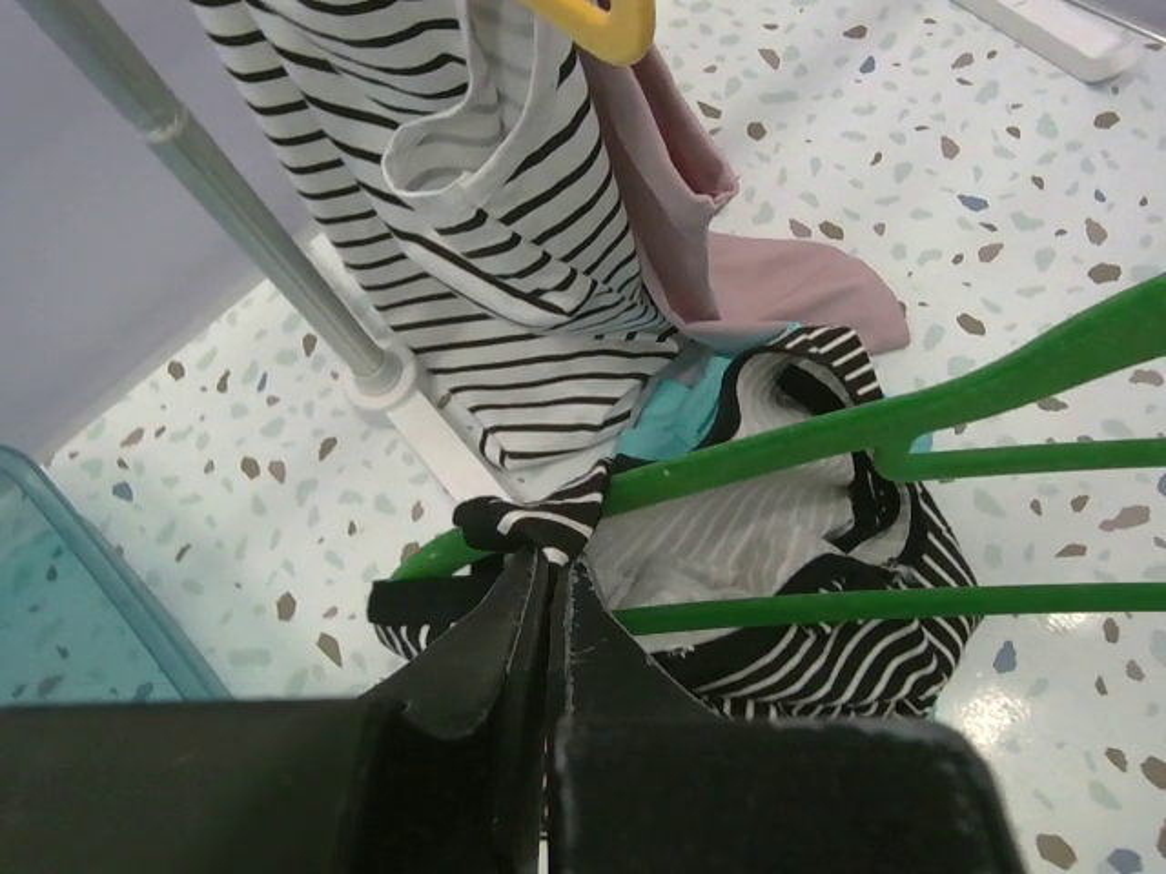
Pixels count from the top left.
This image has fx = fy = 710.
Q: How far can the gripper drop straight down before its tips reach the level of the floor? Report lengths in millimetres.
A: 308
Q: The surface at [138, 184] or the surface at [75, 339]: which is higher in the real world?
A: surface at [138, 184]
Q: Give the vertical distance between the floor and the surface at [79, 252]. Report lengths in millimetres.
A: 95
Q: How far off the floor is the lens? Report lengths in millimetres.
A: 452
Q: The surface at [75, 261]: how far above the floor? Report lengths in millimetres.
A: 92
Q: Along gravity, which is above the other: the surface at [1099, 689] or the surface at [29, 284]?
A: surface at [29, 284]
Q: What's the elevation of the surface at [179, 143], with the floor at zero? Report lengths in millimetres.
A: 252
